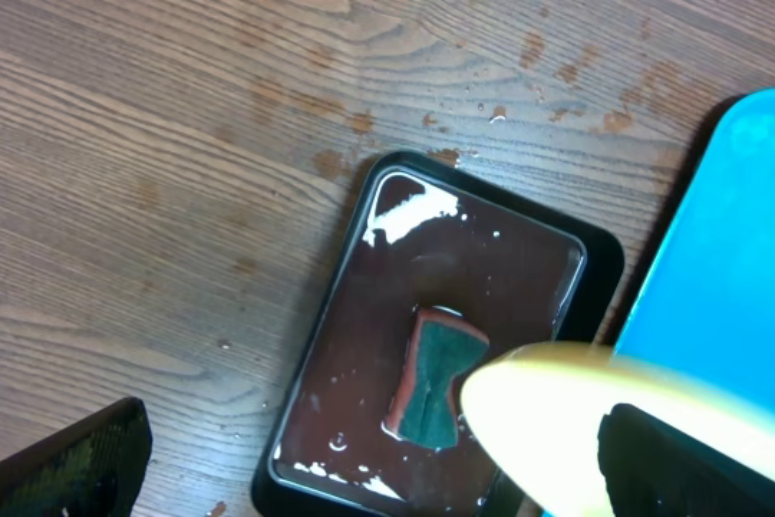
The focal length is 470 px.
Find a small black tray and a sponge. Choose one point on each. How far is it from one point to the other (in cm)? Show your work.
Small black tray: at (267, 486), depth ≈ 34.6 cm
Sponge: at (449, 345), depth ≈ 32.6 cm
Difference in the image plane ≈ 17.1 cm
Depth difference = 34.6 - 32.6 = 2.0 cm
Straight-line distance = sqrt(difference in the image plane^2 + depth difference^2) = sqrt(17.1^2 + 2.0^2) = 17.2 cm
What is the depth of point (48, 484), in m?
0.066
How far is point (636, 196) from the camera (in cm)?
35.2
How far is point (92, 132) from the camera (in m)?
0.320
